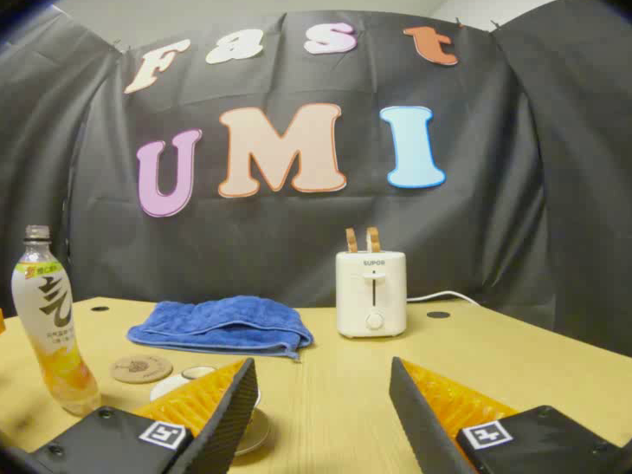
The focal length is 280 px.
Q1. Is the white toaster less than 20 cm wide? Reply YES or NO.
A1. YES

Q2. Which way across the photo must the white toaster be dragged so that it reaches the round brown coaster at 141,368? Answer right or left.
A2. Left

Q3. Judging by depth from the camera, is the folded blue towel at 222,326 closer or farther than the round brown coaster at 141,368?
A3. Farther

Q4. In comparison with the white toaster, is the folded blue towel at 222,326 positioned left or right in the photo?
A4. Left

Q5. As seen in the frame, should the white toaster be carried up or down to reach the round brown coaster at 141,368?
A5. Down

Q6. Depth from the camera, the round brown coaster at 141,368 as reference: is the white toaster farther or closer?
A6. Farther

